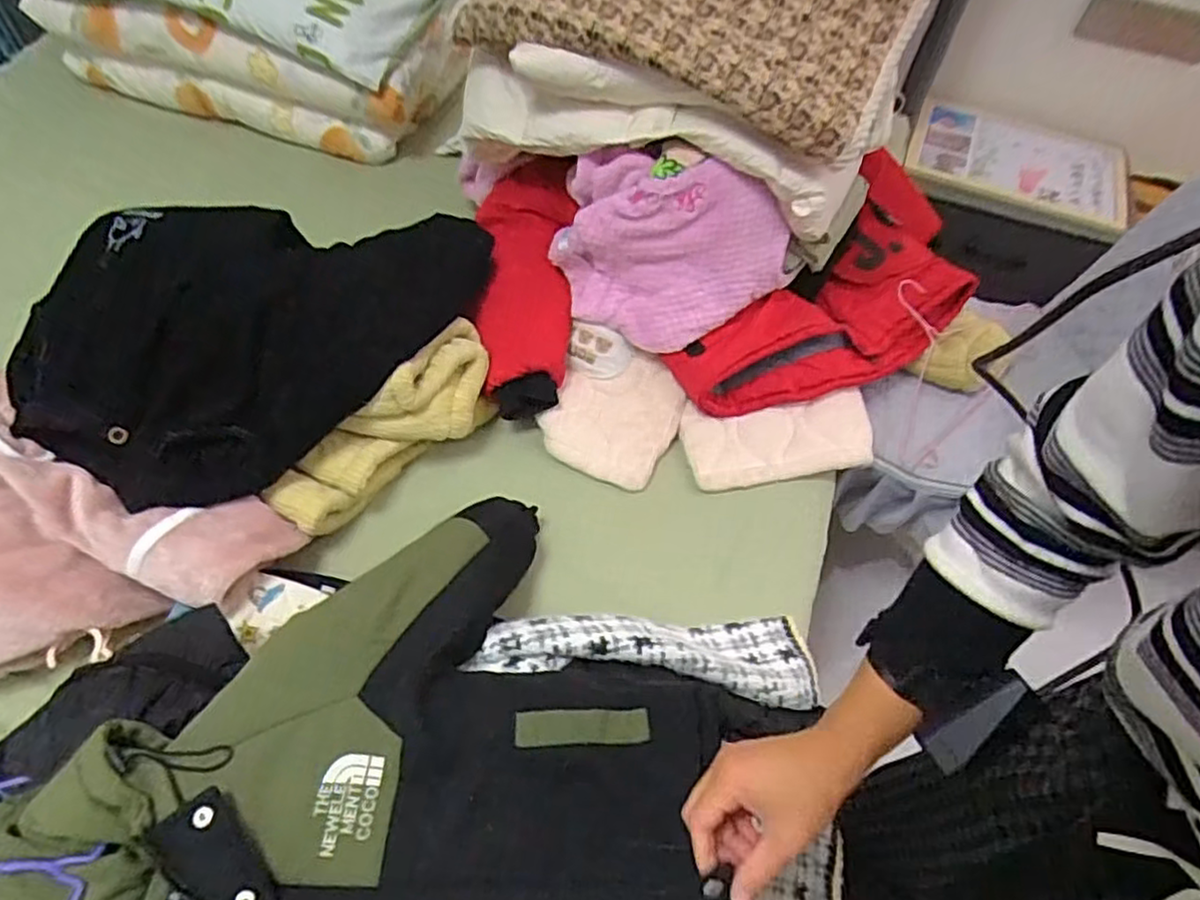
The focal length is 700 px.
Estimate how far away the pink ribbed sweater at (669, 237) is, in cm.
91.5
